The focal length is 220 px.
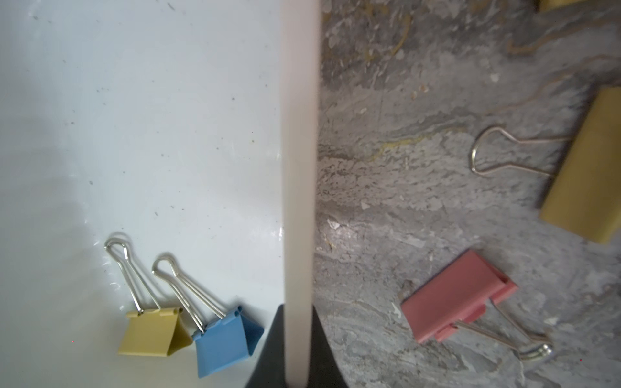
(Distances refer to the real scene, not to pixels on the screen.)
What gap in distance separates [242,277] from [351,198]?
0.280ft

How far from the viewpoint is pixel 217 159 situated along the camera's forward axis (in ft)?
0.373

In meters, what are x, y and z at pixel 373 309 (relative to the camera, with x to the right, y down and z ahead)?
(0.048, 0.070, 0.138)

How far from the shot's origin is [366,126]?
99mm

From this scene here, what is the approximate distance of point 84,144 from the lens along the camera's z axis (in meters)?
0.122

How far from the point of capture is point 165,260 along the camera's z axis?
0.144 metres

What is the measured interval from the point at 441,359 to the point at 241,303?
0.455 feet

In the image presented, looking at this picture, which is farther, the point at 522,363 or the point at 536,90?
the point at 522,363

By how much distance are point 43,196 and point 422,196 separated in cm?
20.7

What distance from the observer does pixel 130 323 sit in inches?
6.30

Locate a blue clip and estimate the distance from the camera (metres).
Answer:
(224, 342), 0.146 metres

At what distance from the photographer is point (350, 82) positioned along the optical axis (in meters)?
0.094

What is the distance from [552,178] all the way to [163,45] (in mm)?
181

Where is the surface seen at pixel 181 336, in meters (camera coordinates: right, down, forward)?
(-0.082, 0.096, 0.154)

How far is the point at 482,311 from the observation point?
116 mm

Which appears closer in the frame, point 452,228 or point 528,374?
point 452,228

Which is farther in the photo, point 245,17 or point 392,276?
point 392,276

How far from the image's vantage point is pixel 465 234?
111mm
